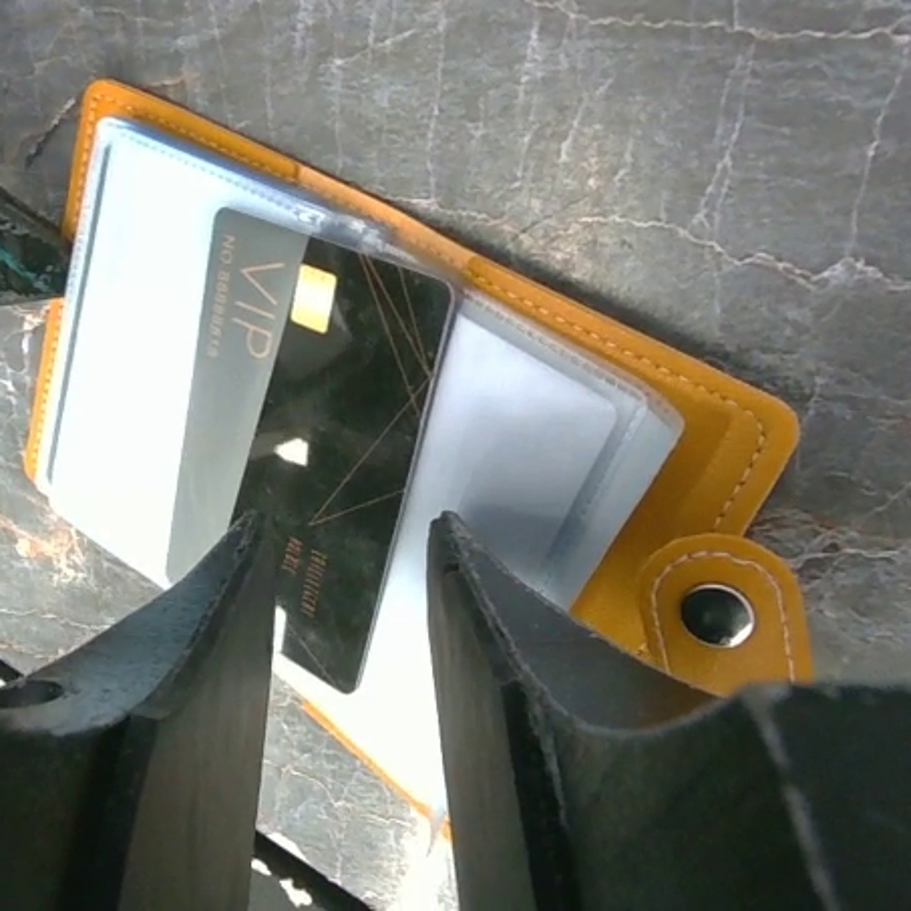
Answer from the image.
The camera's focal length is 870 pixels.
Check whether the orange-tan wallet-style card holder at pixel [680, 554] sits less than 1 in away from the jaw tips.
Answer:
No.
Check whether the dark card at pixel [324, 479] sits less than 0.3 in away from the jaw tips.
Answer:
No.
